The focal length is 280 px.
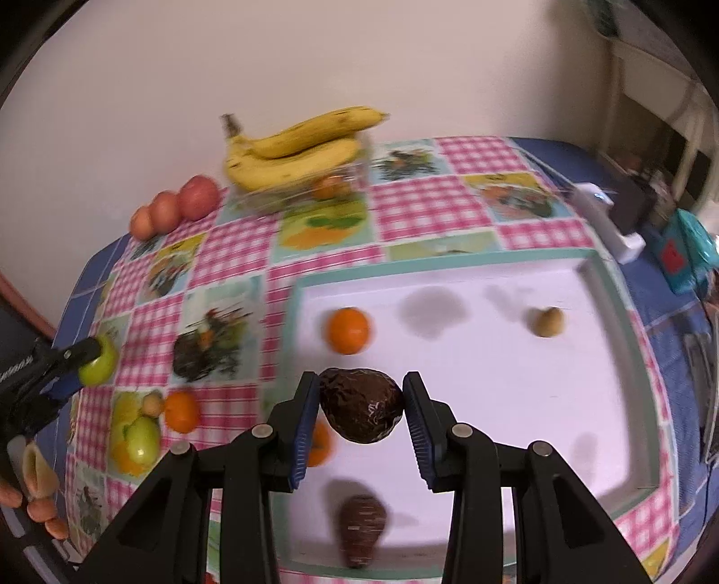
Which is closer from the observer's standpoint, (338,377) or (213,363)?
(338,377)

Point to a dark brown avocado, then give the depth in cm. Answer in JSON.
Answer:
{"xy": [362, 407], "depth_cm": 10.6}

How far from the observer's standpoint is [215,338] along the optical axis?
256 millimetres

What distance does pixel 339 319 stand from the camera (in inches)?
7.93

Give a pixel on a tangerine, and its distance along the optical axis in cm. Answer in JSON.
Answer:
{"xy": [321, 442], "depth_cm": 15.9}

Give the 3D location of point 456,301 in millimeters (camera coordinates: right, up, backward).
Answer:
(82, 6, -221)

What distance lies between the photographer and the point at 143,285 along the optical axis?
0.331 metres

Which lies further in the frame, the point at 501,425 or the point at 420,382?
the point at 501,425

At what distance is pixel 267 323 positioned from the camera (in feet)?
0.829

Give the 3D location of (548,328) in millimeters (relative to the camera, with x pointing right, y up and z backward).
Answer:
(148, -15, -178)

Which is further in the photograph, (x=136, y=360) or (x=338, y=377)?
(x=136, y=360)

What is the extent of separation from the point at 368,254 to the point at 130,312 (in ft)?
1.180

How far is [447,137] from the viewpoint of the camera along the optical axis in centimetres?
37.5

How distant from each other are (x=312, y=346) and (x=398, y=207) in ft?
0.593

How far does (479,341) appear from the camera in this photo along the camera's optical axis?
0.653 ft

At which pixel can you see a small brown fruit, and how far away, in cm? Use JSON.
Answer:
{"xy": [545, 320], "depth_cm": 18.1}

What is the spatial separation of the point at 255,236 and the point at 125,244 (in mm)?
425

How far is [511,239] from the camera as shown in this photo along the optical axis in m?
0.238

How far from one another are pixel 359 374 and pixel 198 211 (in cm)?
41.3

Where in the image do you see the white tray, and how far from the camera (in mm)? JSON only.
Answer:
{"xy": [494, 381], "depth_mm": 181}

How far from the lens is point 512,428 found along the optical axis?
160mm
